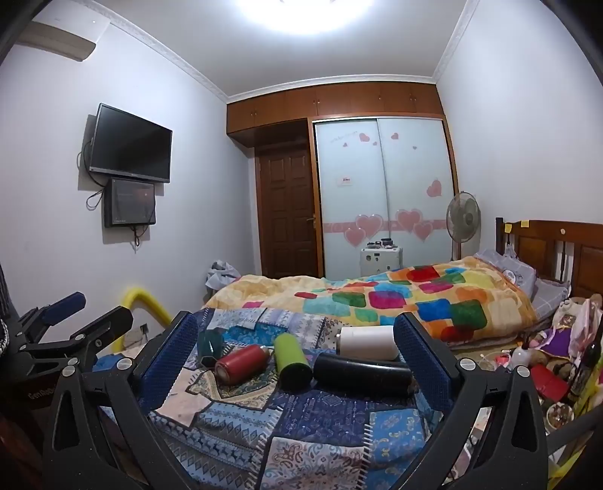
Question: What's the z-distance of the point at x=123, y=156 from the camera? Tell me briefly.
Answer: The distance from the camera to the point at x=123, y=156 is 107.2 centimetres.

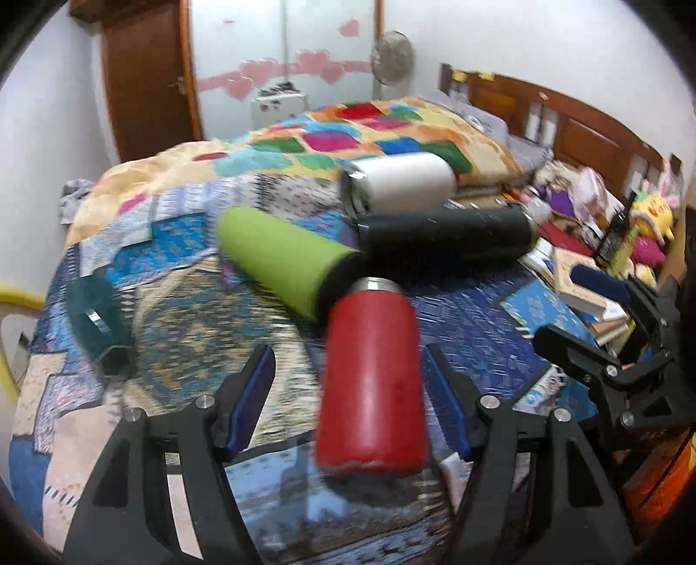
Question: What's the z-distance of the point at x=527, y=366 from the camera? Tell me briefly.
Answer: The distance from the camera to the point at x=527, y=366 is 17.8 centimetres.

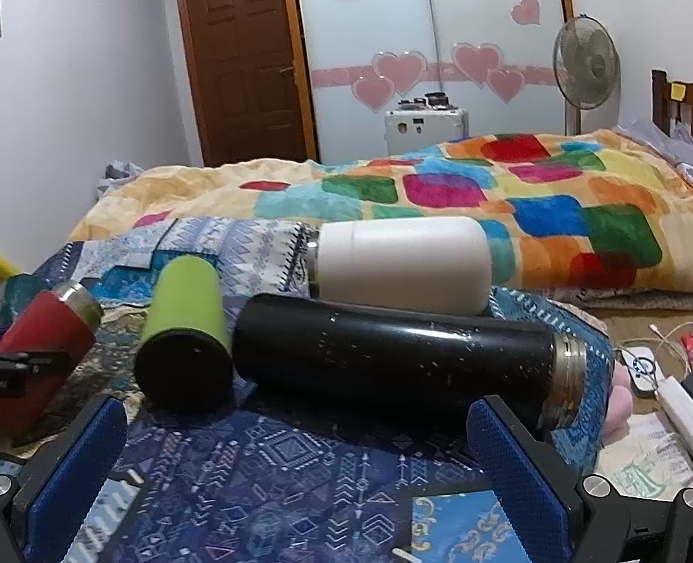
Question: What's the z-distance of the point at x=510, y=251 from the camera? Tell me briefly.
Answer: The distance from the camera to the point at x=510, y=251 is 62.2 centimetres.

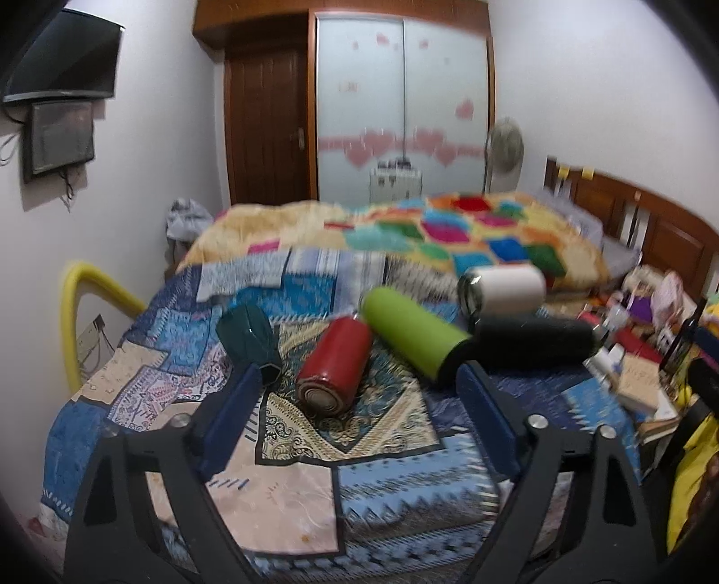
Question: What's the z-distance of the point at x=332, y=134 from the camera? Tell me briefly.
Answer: The distance from the camera to the point at x=332, y=134 is 189.5 centimetres.

